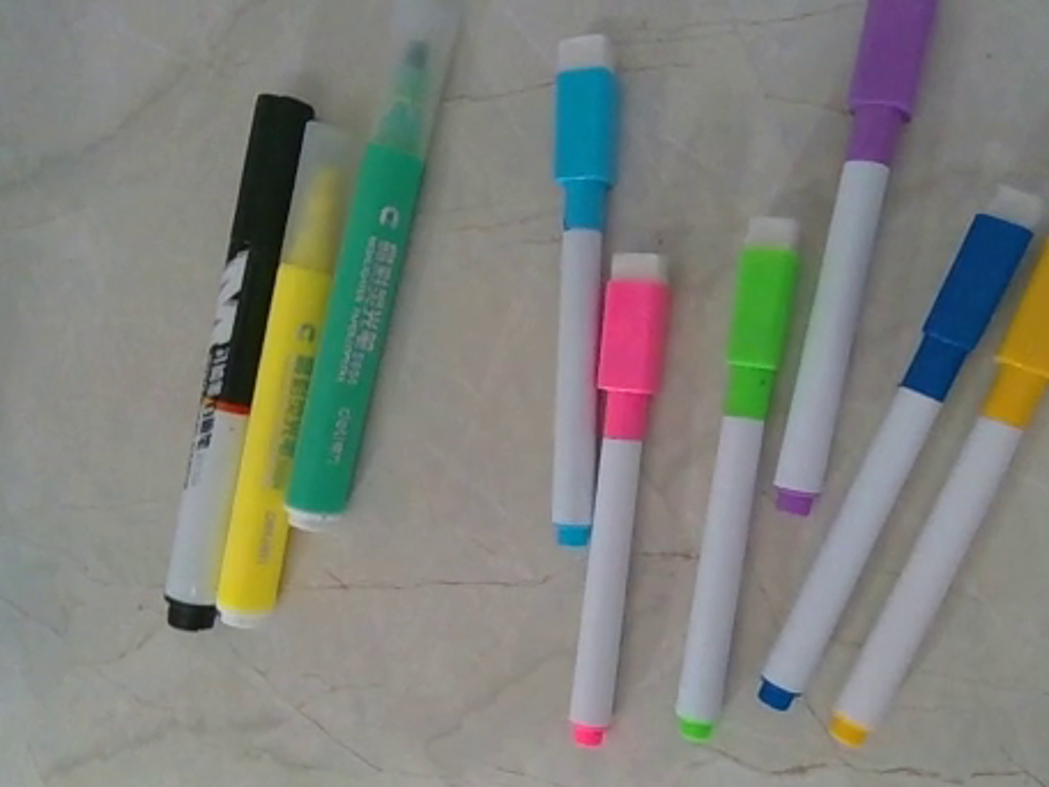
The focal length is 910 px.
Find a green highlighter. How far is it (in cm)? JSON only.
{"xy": [362, 300], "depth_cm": 22.5}
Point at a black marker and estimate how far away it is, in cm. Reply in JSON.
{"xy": [231, 346], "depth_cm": 23.6}
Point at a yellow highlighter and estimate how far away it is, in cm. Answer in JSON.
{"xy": [281, 403], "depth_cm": 23.5}
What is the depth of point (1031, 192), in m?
0.18
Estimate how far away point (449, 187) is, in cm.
22.5
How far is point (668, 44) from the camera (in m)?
0.20
